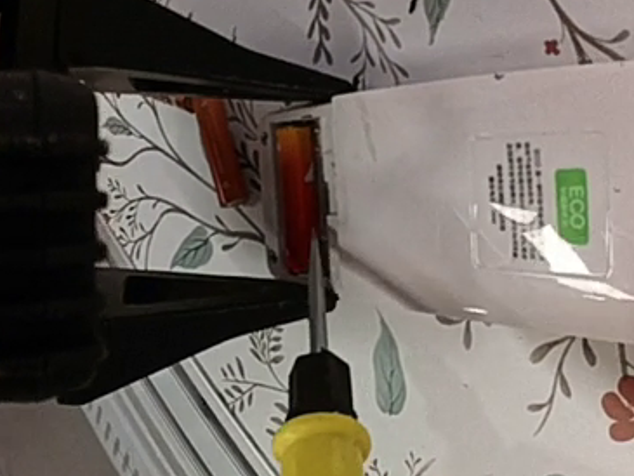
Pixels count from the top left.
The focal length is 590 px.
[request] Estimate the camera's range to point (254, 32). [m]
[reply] 0.194 metres
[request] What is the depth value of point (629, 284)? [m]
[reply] 0.101 metres
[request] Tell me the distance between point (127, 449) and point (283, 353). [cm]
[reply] 15.2 centimetres
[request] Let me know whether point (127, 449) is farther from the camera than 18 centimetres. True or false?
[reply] true
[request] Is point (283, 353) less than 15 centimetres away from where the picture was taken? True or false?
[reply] false
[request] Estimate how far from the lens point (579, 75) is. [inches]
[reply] 4.1 inches
